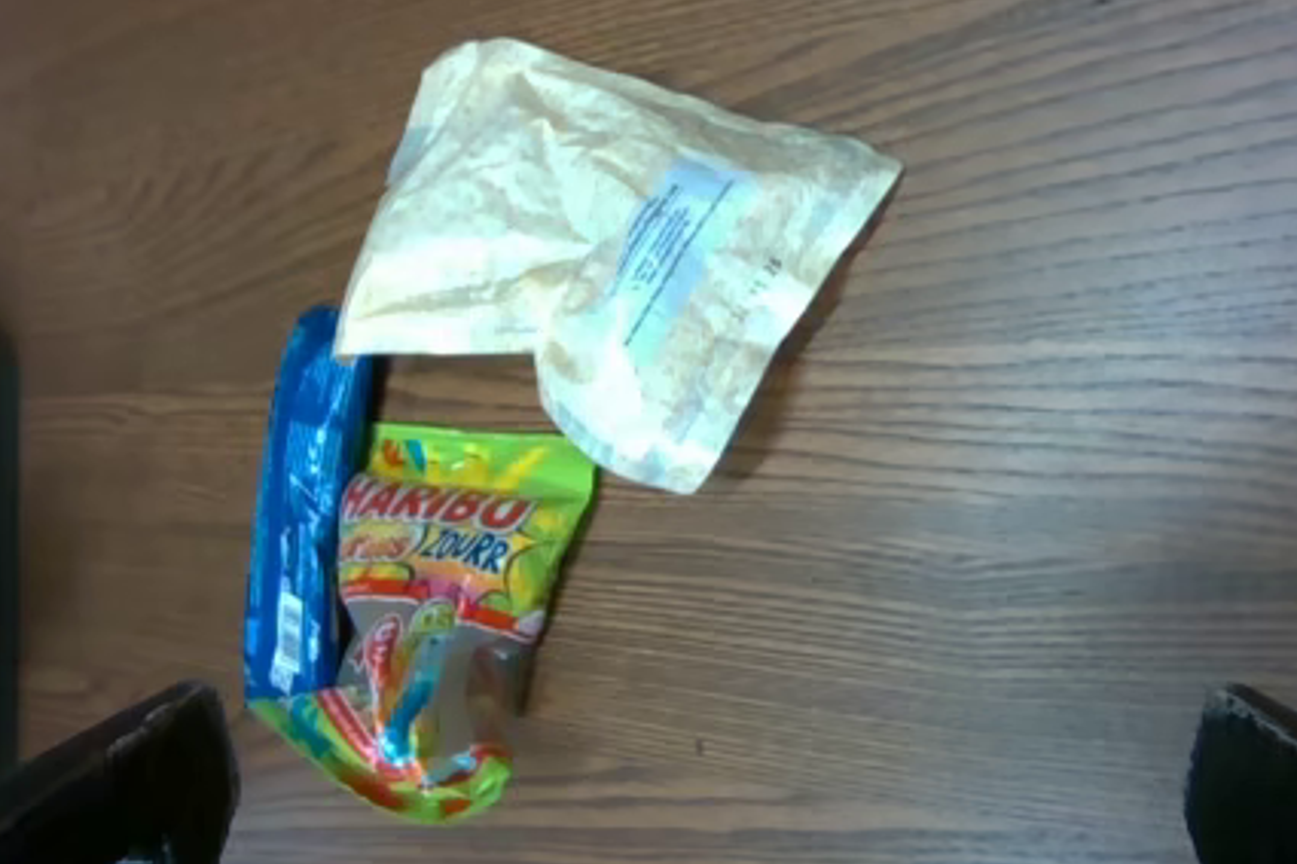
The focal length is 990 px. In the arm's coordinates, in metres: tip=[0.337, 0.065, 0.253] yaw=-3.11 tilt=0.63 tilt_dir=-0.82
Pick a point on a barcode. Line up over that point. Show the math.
Barcode: at (291, 602)
Going straight down, the gripper lands at: (1049, 502)
Offset right in the image ≈ -0.334 m
Offset up in the image ≈ -0.060 m
Image right, in the arm's axes = (cos(yaw), sin(yaw)) = (cos(-3.11), sin(-3.11)) = (-1.000, -0.032)
Image up, in the arm's axes = (-sin(yaw), cos(yaw)) = (0.032, -1.000)
Move = offset right × image right + offset up × image up = -0.334 × (-1.000, -0.032) + (-0.060) × (0.032, -1.000) = (0.332, 0.071) m
Goal = tip + move = (0.337, 0.065) + (0.332, 0.071) = (0.669, 0.136) m
Distance to move = √(0.332² + 0.071²) = 0.340 m
Lined up already (within 0.02 m)? 0.340 ≥ 0.02, so no
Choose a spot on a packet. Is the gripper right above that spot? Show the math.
Packet: at (614, 227)
Going straight down, the gripper lands at: (1049, 502)
Offset right in the image ≈ -0.147 m
Offset up in the image ≈ 0.098 m
Image right, in the arm's axes = (cos(yaw), sin(yaw)) = (cos(-3.11), sin(-3.11)) = (-1.000, -0.032)
Image up, in the arm's axes = (-sin(yaw), cos(yaw)) = (0.032, -1.000)
Move = offset right × image right + offset up × image up = -0.147 × (-1.000, -0.032) + 0.098 × (0.032, -1.000) = (0.150, -0.093) m
Goal = tip + move = (0.337, 0.065) + (0.150, -0.093) = (0.487, -0.028) m
Distance to move = √(0.150² + (-0.093)²) = 0.176 m
Lined up (within 0.02 m)? 0.176 ≥ 0.02, so no
